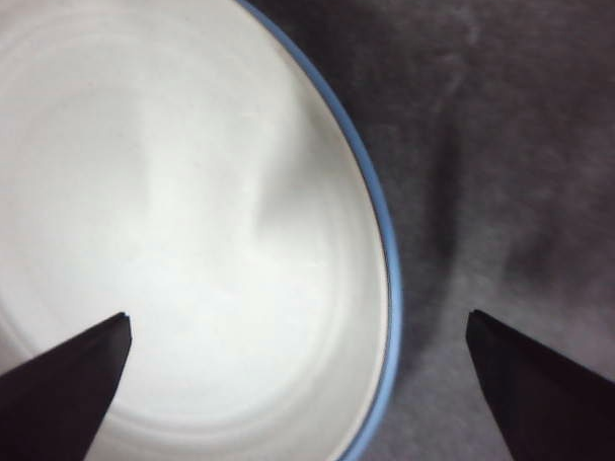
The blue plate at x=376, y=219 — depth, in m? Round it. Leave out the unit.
0.14
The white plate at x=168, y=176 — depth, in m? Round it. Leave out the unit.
0.18
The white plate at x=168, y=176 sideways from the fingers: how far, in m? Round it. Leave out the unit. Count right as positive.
-0.05
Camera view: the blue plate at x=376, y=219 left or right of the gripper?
right
